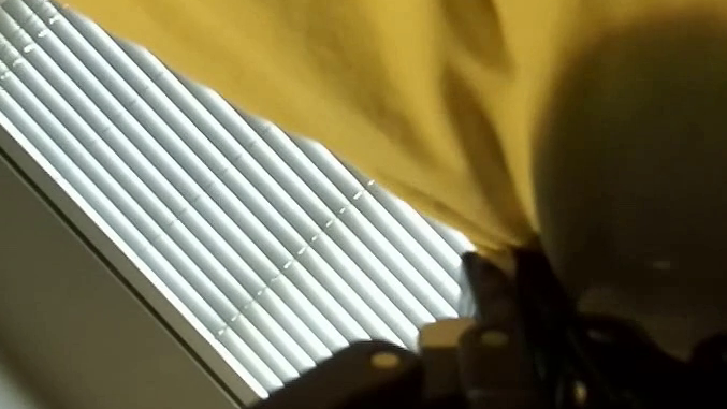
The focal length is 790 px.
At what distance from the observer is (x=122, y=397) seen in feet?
5.613

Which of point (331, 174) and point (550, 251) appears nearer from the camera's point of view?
point (550, 251)

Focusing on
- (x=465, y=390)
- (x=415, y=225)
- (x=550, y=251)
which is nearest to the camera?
(x=465, y=390)

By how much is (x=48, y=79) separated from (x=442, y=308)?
0.937 meters

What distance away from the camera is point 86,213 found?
1659 mm

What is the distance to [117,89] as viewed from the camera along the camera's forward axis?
63.05 inches

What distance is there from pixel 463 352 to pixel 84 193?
1658mm

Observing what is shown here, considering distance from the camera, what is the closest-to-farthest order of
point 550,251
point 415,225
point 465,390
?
point 465,390 < point 550,251 < point 415,225

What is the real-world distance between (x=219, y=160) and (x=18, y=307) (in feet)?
1.933

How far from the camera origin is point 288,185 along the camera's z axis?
1.540 metres

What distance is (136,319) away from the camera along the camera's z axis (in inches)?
66.17

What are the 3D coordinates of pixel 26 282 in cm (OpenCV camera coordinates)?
(-73.5, 17.1, 172.1)

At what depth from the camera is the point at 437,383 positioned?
122mm

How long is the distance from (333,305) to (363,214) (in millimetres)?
198

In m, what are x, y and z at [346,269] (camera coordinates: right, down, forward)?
(-0.034, 0.128, 1.541)

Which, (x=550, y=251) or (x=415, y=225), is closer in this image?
(x=550, y=251)

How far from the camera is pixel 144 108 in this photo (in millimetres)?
1593

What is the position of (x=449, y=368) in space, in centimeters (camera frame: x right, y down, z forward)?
(1.4, 2.6, 12.5)

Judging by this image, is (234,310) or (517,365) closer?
(517,365)

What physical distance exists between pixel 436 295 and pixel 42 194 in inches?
34.05

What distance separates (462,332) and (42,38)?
168.7 centimetres

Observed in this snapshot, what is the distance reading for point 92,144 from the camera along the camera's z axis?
1.635m

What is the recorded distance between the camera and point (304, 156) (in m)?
1.523
